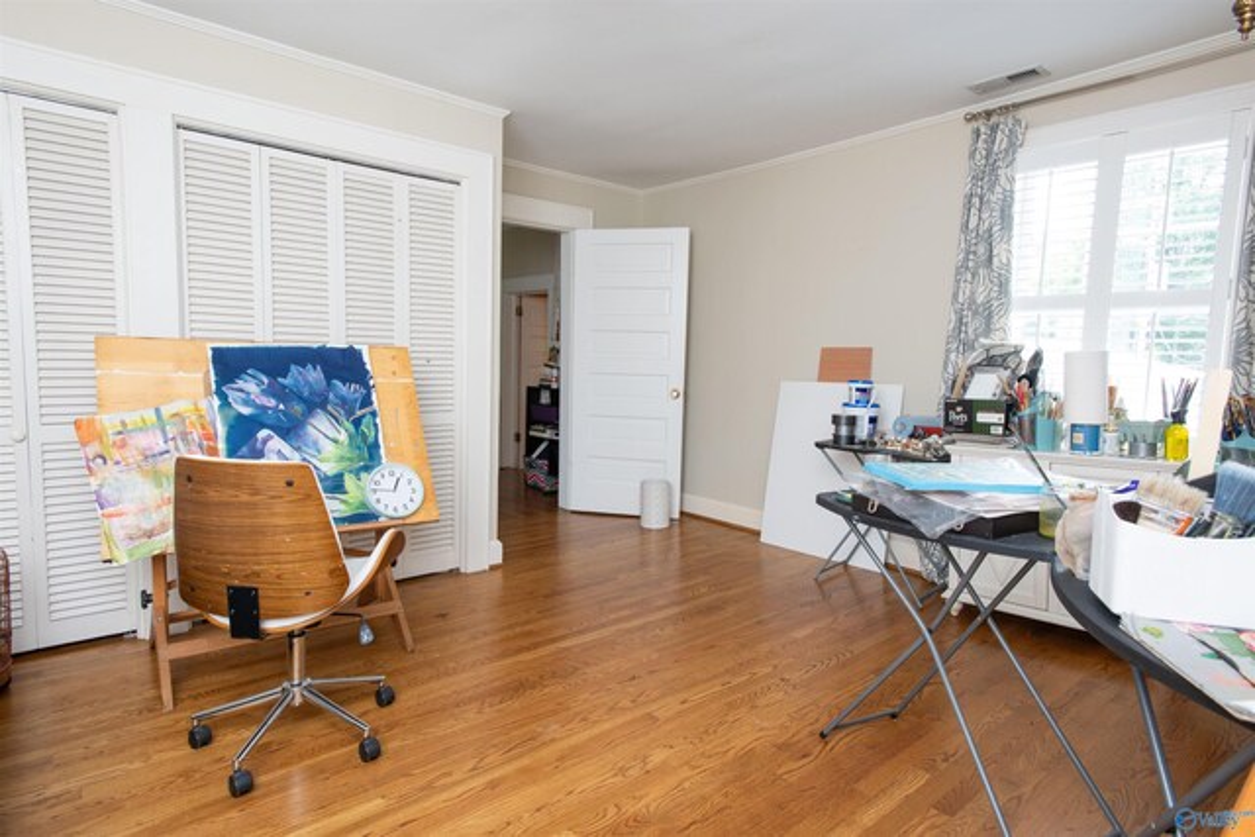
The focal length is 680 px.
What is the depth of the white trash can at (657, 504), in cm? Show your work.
Edge pixels: (655, 478), (655, 530)
Actual span ≈ 39.2 cm
Span in the image = 530 − 478 = 52 px
Distance = focal length × actual span / span in the image = 680 × 39.2 / 52 = 512.6 cm
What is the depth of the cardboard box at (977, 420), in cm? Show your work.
Edge pixels: (943, 416), (1010, 419)
Actual span ≈ 33.3 cm
Span in the image = √((1010 − 943)² + (419 − 416)²) = 67 px
Distance = focal length × actual span / span in the image = 680 × 33.3 / 67 = 338.0 cm
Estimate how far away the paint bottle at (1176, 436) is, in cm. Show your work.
Edge pixels: (1178, 410), (1178, 462)
Actual span ≈ 21.7 cm
Span in the image = 462 − 410 = 52 px
Distance = focal length × actual span / span in the image = 680 × 21.7 / 52 = 283.8 cm
